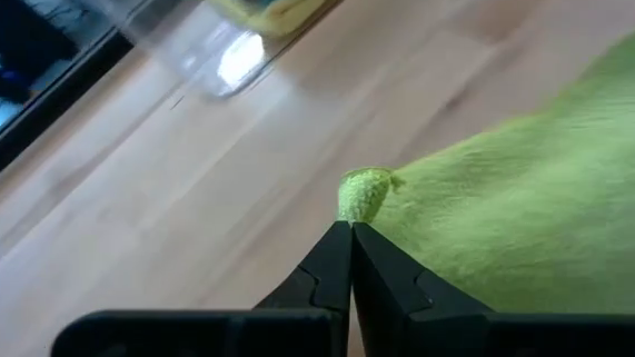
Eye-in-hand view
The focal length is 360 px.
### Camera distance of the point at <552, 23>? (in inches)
7.9 in

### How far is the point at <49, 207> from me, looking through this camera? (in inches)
11.2 in

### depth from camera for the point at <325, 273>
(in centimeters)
7.1 cm

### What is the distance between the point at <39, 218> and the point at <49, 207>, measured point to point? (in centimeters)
1.1 cm

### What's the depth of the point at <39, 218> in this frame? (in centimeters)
28.4 cm

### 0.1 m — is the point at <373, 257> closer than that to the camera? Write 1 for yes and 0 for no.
1

